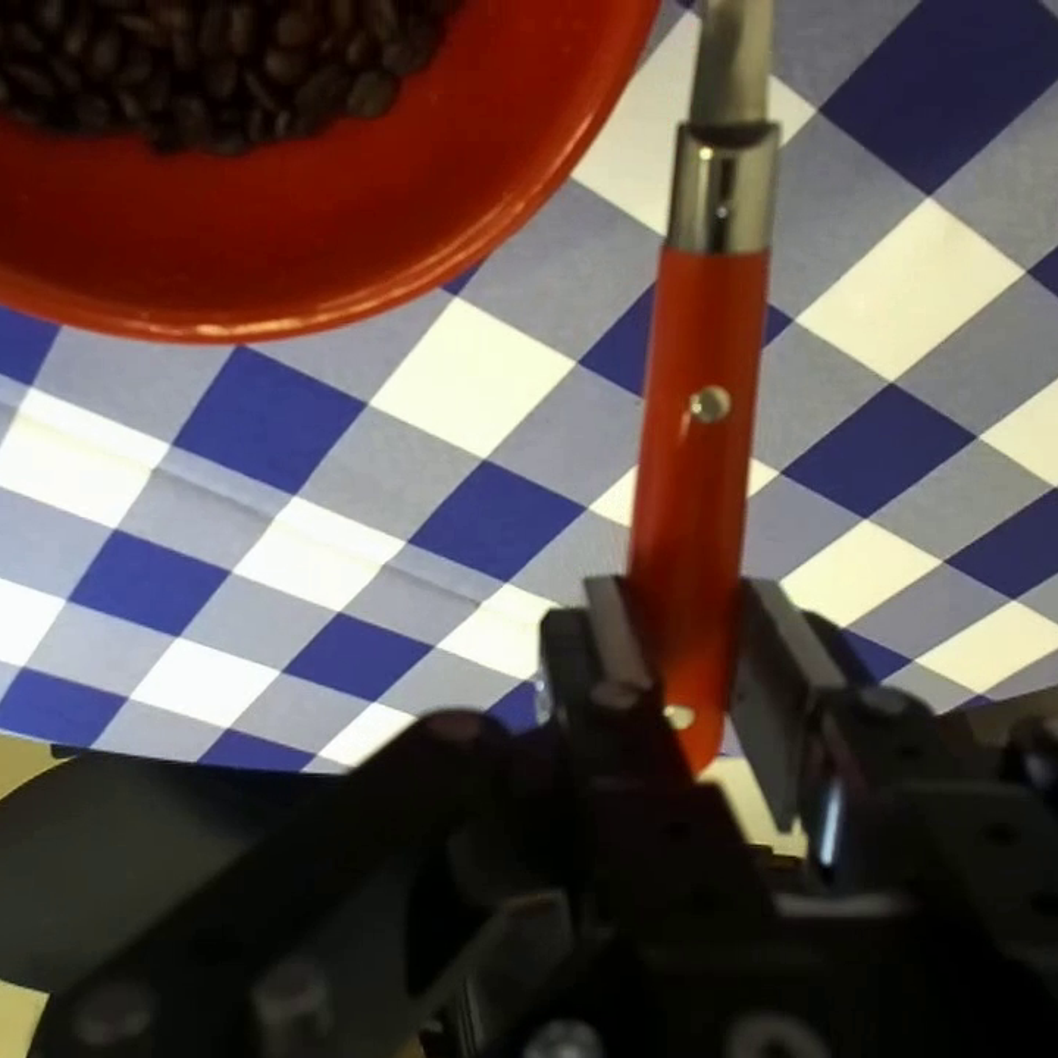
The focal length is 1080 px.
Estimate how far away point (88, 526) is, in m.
0.340
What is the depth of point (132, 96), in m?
0.217
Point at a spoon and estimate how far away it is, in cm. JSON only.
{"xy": [700, 487], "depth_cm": 15.0}
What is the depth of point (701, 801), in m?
0.102
